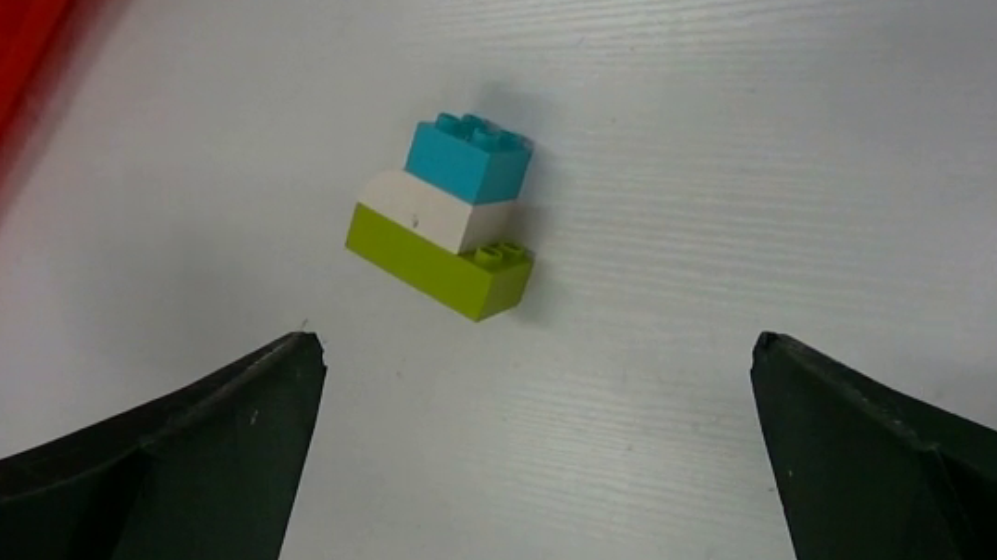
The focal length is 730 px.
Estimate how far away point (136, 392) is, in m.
0.398
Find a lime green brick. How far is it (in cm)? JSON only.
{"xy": [479, 282], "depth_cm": 25.3}
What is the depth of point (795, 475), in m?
0.124
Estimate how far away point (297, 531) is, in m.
0.354
